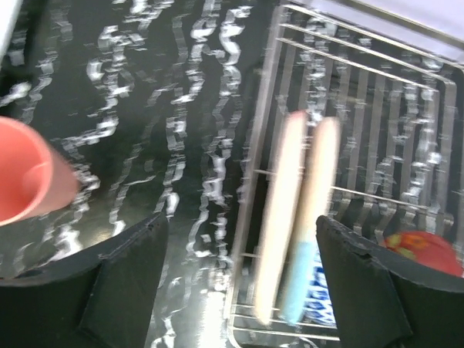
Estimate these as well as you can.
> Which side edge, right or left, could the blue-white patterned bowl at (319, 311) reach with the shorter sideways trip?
Right
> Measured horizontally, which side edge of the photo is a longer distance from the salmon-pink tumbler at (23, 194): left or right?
Right
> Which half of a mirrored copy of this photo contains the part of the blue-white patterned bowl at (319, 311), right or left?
Left
